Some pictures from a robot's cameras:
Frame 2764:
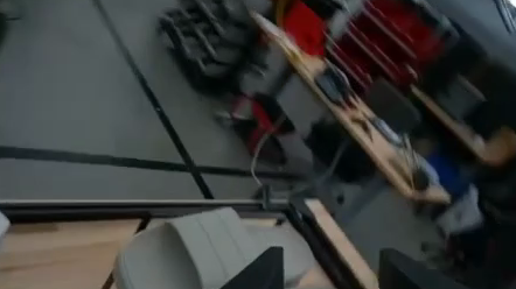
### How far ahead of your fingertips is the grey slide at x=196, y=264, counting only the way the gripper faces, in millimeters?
206 millimetres

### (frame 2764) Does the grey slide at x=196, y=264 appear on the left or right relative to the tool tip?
left

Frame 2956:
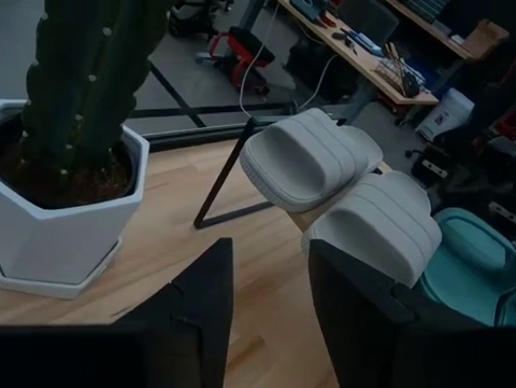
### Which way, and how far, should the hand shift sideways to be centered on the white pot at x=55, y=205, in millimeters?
156 millimetres to the left

